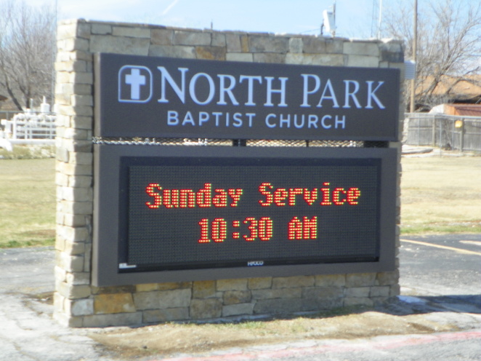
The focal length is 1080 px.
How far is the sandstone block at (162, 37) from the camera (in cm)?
711.3
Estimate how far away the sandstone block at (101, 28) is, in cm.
692.2
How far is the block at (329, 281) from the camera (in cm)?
814.6
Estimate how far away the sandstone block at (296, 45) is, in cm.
757.8
